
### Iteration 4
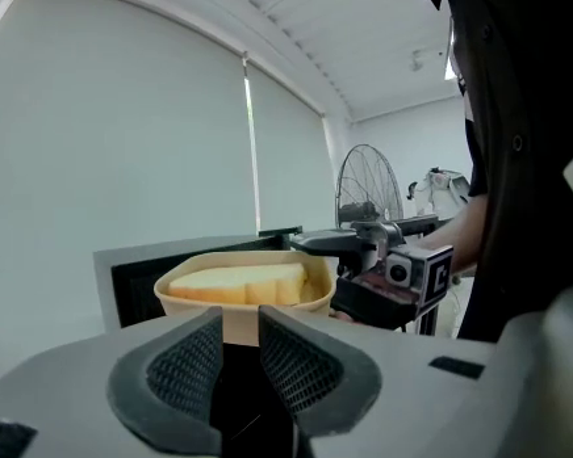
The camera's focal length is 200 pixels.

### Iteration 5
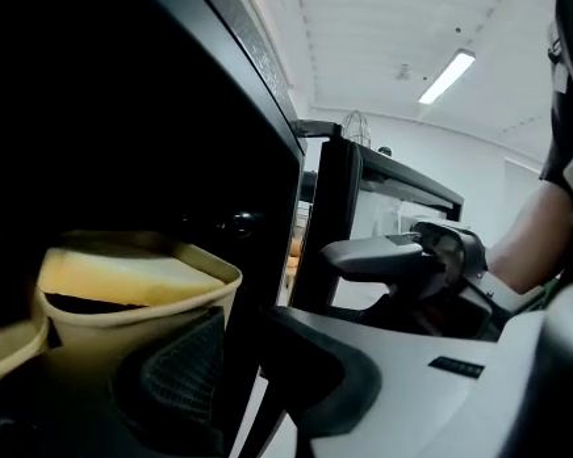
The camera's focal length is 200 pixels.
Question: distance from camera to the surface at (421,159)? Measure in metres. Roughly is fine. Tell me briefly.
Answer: It's about 3.1 m away.

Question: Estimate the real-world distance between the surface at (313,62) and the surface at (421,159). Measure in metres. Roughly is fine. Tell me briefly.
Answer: Around 2.3 m.

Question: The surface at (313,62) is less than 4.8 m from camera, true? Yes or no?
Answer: yes

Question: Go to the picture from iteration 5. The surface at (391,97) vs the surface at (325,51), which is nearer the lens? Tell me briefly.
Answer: the surface at (325,51)

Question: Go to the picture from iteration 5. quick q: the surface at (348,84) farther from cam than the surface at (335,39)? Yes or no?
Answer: yes

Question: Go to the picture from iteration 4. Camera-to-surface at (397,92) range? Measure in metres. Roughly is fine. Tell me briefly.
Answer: The surface at (397,92) sits about 2.7 m away.

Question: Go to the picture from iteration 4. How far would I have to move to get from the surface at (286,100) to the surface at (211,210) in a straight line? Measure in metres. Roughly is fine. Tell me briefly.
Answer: My estimate is 1.5 m.

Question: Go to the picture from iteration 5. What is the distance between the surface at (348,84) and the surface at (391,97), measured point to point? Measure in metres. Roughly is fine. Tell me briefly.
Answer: Straight line: 0.8 m.

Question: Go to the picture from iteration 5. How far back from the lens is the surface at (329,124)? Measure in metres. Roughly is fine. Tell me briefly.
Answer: Its depth is about 0.2 m.

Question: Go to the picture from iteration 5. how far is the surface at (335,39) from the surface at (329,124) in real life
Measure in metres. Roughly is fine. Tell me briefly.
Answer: 2.6 m

